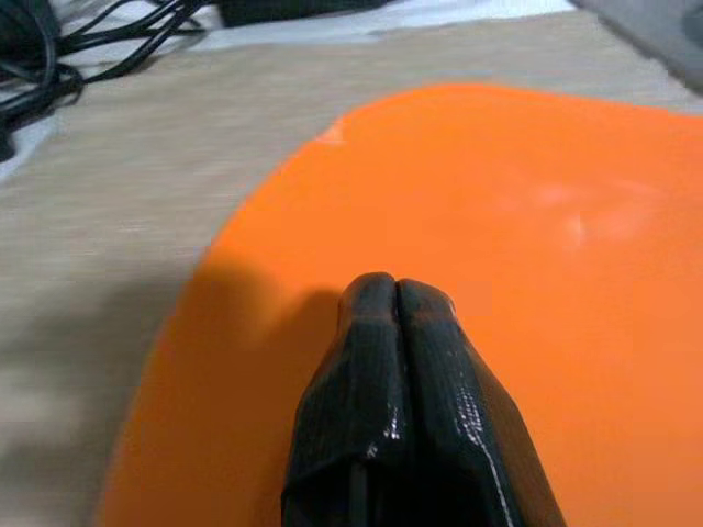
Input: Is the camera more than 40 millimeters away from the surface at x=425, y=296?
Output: Yep
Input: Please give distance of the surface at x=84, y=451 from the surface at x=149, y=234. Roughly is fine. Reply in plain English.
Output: The surface at x=84, y=451 and the surface at x=149, y=234 are 88 millimeters apart.
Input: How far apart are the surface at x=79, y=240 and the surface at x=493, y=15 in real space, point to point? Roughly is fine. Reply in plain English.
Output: The Euclidean distance from the surface at x=79, y=240 to the surface at x=493, y=15 measures 308 millimeters.
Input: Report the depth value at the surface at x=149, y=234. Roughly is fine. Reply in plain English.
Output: The distance between the lens and the surface at x=149, y=234 is 176 millimeters.
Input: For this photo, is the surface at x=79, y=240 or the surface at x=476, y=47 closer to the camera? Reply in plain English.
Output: Looking at the surface at x=79, y=240 and the surface at x=476, y=47, what sits nearer the lens is the surface at x=79, y=240.
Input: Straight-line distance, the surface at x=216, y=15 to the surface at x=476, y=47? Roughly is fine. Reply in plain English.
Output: Between the surface at x=216, y=15 and the surface at x=476, y=47, the distance is 211 millimeters.
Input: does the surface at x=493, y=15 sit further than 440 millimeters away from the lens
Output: Nope
